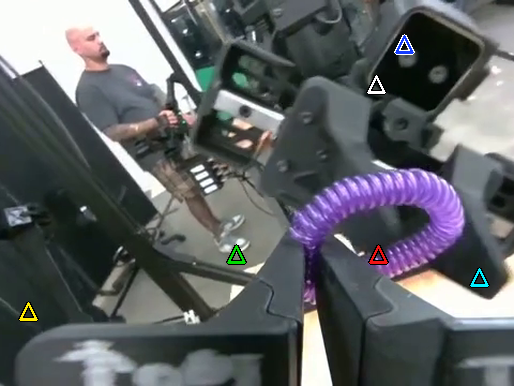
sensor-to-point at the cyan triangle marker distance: 4.3 inches
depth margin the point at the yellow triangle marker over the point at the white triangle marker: 89.5 inches
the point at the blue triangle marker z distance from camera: 6.3 inches
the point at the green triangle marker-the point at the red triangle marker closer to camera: the point at the red triangle marker
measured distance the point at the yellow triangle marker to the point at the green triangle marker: 57.2 inches
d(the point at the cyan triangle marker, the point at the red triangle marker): 1.4 inches
